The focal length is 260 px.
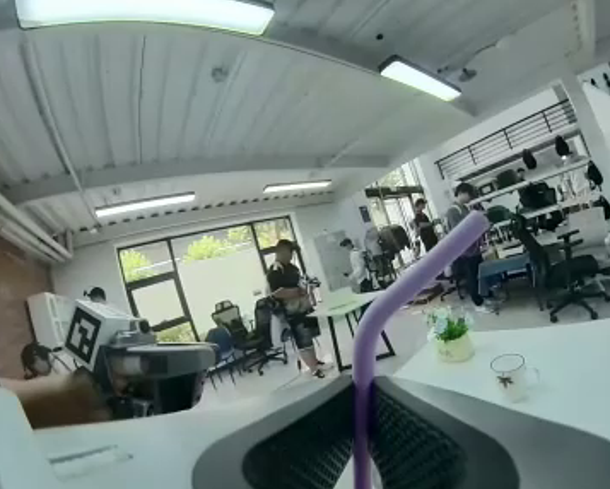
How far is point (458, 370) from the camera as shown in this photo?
63.1 cm

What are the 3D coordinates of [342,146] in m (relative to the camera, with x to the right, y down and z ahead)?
(0.539, -1.531, 3.892)

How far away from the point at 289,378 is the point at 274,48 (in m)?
3.46

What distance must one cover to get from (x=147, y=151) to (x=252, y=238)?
3.15 metres

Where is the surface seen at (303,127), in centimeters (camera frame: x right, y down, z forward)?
(-5.9, -141.8, 306.6)

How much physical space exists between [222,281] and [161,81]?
3.97 m

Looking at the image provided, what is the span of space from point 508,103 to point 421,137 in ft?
5.14

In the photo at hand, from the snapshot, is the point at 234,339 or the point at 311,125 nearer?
the point at 311,125

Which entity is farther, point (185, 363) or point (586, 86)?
point (586, 86)

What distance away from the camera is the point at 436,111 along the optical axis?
3.26 m

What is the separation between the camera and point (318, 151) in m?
3.87

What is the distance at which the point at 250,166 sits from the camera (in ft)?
11.36

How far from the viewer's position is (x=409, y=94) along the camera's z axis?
2739mm

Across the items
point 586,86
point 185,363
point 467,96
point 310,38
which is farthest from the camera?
point 586,86

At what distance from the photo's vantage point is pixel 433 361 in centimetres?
74.7

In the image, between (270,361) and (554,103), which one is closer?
(270,361)

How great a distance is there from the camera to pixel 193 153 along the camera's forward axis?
116.42 inches

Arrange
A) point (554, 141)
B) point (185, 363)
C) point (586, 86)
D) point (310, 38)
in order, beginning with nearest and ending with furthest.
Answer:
point (185, 363) < point (310, 38) < point (554, 141) < point (586, 86)

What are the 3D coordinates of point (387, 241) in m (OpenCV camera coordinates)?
(1.884, -0.069, 5.814)

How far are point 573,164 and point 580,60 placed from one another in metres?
1.47

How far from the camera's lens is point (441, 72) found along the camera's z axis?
2.26 m

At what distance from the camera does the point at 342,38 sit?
1762 mm

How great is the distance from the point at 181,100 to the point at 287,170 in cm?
188.6
